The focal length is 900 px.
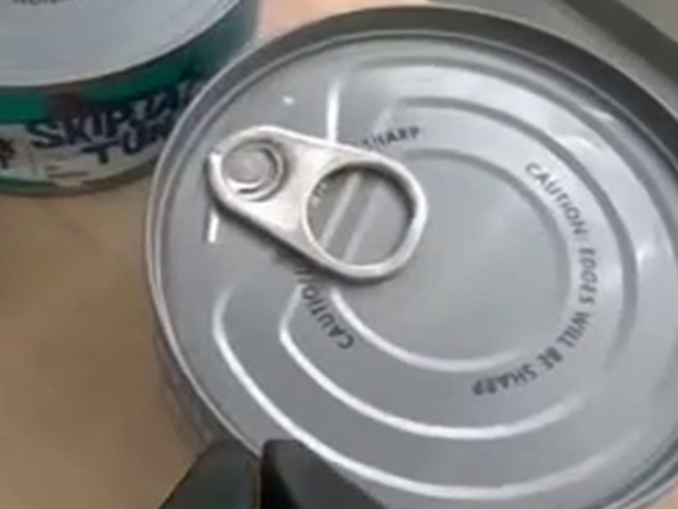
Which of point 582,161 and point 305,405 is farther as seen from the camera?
point 582,161

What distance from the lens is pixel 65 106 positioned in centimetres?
13.6

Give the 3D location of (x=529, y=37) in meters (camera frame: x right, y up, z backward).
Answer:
(0.028, 0.032, -0.144)

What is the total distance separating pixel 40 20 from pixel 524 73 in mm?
74

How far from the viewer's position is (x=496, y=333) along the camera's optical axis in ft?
0.395

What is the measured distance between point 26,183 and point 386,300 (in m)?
0.070

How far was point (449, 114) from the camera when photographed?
0.450ft

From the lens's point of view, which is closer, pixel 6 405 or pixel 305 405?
pixel 305 405

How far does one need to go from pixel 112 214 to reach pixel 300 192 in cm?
4.7

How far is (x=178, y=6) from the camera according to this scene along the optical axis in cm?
14.3

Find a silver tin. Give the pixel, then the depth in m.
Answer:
(455, 272), 0.124 m

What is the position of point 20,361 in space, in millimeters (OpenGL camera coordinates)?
(-53, -18, -144)

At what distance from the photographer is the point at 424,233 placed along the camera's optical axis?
126 millimetres

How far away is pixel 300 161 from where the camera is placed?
0.129 metres

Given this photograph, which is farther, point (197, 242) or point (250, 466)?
point (197, 242)

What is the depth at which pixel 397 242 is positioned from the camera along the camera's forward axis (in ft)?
0.411

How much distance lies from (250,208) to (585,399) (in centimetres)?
4.9

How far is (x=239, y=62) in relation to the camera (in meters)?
0.135
